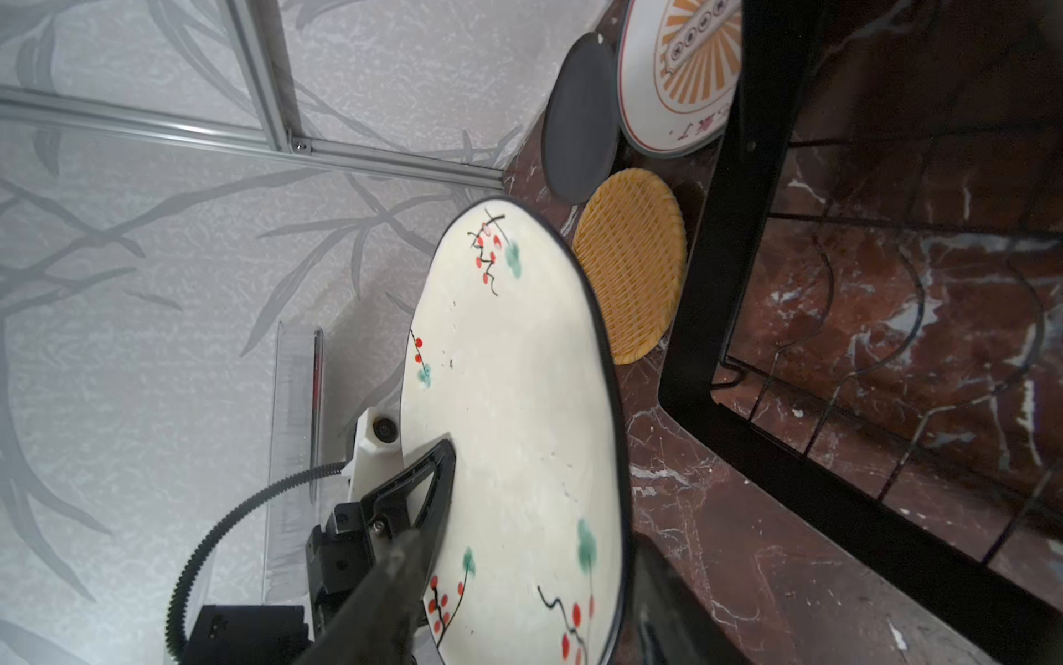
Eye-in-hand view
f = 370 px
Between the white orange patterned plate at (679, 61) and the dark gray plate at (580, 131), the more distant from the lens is the dark gray plate.
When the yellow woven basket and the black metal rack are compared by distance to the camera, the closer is the black metal rack.
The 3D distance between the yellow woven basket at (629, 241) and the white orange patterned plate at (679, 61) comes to 14.7cm.
